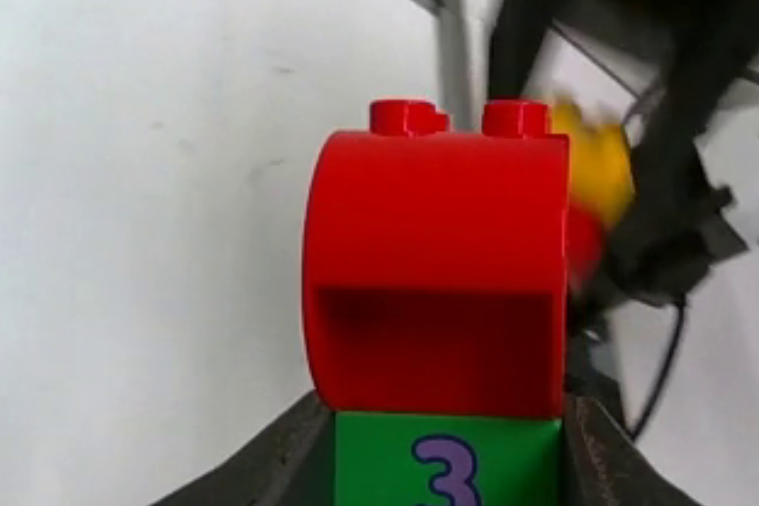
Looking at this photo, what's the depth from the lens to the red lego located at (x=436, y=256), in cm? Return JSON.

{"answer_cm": 11.5}

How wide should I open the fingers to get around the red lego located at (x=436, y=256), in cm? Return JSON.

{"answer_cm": 3.1}

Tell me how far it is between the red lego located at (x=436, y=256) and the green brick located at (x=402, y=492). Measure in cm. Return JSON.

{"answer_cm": 3.7}

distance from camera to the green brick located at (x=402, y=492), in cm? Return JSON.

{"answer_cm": 13.3}

